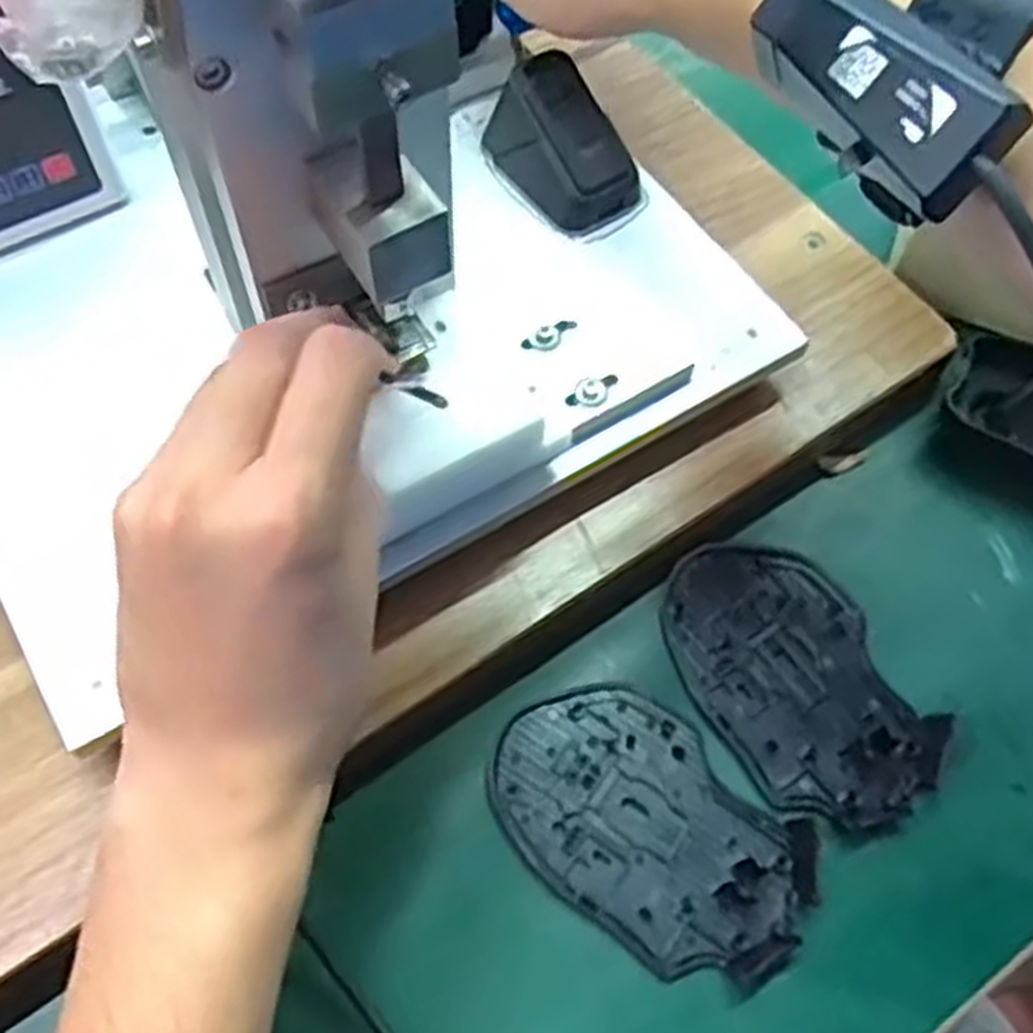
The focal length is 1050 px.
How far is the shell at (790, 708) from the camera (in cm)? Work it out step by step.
Edges: (687, 556), (908, 814)
True size ≈ 12.8 cm
Apparent size = sqrt((908 - 687)^2 + (814 - 556)^2) = 340 px
Distance from the camera = focal length * true size / apparent size = 1050 * 12.8 / 340 = 39.5 cm
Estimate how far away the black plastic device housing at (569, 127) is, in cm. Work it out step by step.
Edges: (517, 42), (622, 216)
True size ≈ 8.3 cm
Apparent size = sqrt((622 - 517)^2 + (216 - 42)^2) = 203 px
Distance from the camera = focal length * true size / apparent size = 1050 * 8.3 / 203 = 42.9 cm
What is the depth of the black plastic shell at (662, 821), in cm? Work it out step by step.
Edges: (523, 710), (783, 968)
True size ≈ 12.9 cm
Apparent size = sqrt((783 - 523)^2 + (968 - 710)^2) = 366 px
Distance from the camera = focal length * true size / apparent size = 1050 * 12.9 / 366 = 37.0 cm
